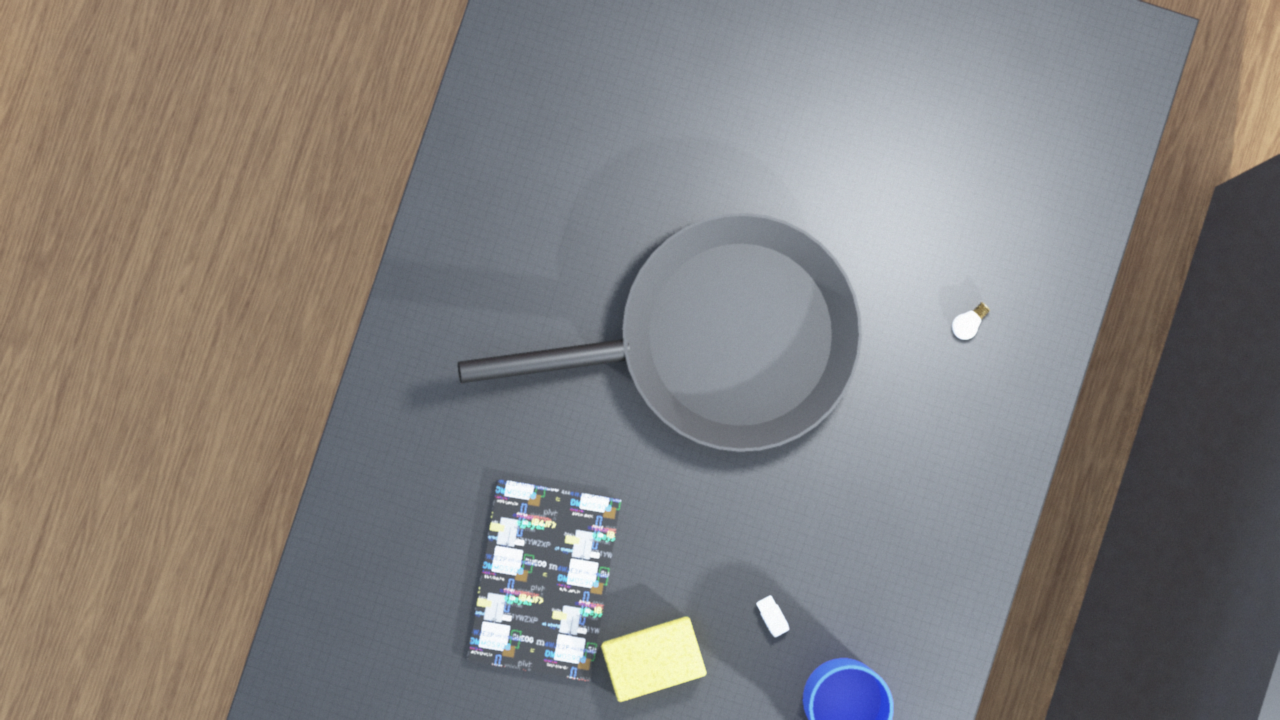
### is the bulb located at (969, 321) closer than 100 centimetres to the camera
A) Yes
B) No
B

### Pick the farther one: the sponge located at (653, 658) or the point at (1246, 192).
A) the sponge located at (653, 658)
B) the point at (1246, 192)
B

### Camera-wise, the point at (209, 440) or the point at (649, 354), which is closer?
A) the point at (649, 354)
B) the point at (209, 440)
A

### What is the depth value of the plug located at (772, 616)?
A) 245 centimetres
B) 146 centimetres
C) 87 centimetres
A

